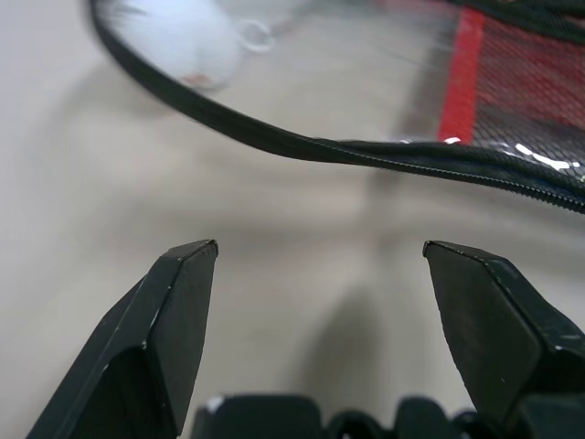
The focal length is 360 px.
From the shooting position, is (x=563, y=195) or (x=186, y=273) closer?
(x=186, y=273)

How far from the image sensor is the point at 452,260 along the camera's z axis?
89mm

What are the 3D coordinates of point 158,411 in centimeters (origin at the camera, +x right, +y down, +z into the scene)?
(-2.4, 3.4, 6.4)

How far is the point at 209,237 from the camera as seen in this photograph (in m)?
0.113

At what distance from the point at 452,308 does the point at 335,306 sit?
0.039 m

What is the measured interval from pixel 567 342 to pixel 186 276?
0.070 m

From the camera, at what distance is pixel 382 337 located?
0.110 metres

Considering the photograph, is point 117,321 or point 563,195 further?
point 563,195

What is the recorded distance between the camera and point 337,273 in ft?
0.399

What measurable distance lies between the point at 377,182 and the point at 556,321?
84mm

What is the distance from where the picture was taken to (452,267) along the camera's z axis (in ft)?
0.288

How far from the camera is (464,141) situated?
12.7 centimetres

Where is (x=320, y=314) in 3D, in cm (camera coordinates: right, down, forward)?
(0.8, 2.9, 11.5)

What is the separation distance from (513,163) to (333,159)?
0.167ft

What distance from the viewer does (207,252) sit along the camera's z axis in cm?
9.1

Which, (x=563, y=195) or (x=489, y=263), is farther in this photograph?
(x=563, y=195)

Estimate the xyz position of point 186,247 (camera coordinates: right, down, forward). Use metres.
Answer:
(-0.027, 0.006, 0.090)

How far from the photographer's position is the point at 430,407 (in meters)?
0.059

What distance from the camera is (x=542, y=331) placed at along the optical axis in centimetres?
6.0

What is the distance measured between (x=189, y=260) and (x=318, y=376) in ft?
0.179

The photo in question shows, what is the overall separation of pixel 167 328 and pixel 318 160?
2.40 inches
